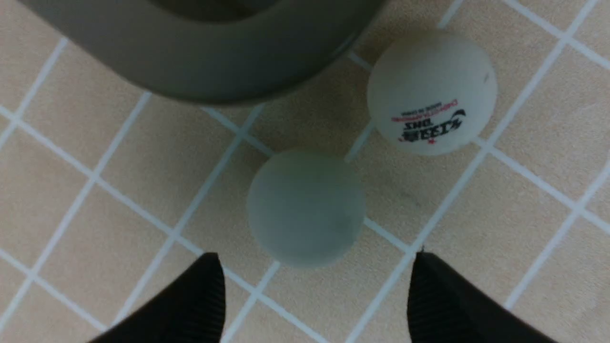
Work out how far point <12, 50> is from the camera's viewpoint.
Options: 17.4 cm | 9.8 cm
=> 17.4 cm
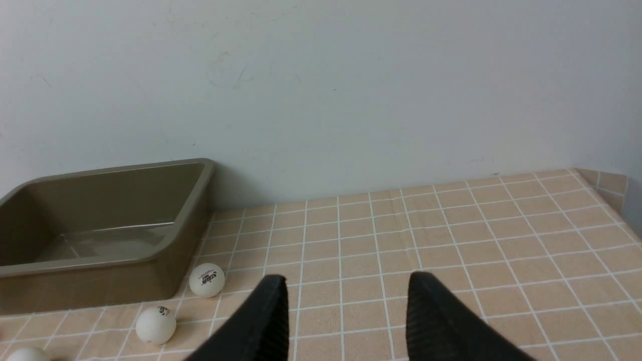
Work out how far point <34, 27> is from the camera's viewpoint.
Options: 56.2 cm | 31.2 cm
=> 56.2 cm
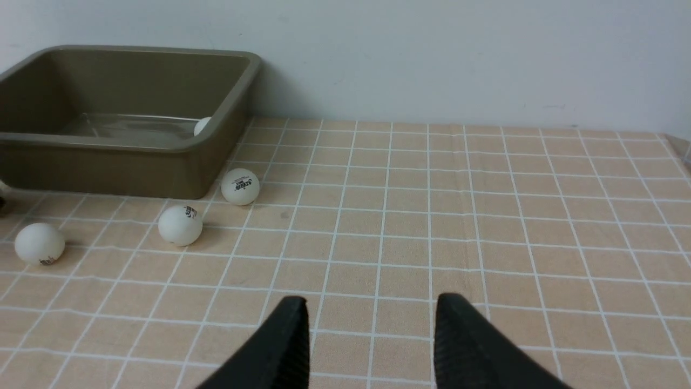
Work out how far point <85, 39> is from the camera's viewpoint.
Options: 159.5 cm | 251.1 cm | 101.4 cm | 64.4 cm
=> 64.4 cm
